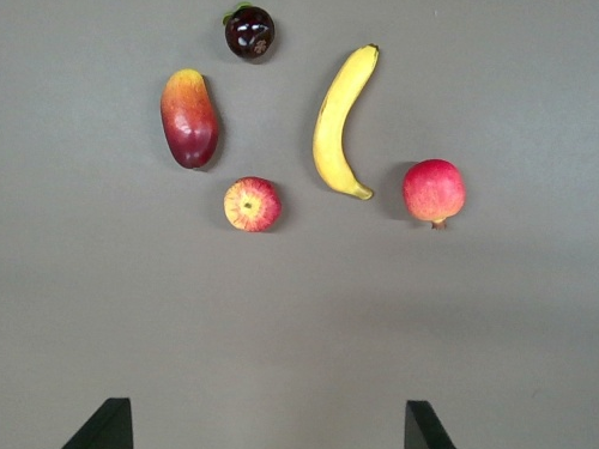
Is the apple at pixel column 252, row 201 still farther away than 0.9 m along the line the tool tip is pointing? no
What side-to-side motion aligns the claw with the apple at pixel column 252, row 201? left by 4.6 cm
